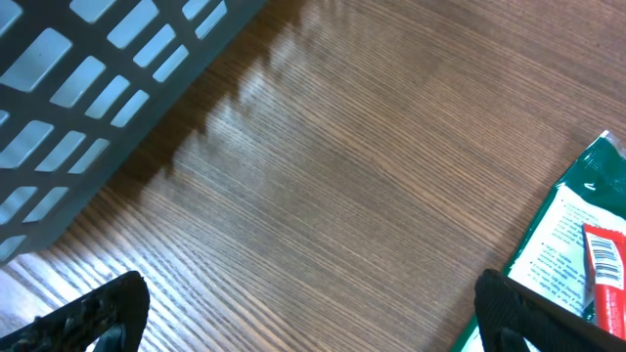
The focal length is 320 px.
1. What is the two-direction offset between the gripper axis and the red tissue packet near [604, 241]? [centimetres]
19 cm to the right, then 5 cm down
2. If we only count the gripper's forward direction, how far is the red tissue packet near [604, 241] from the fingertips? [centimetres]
approximately 9 cm
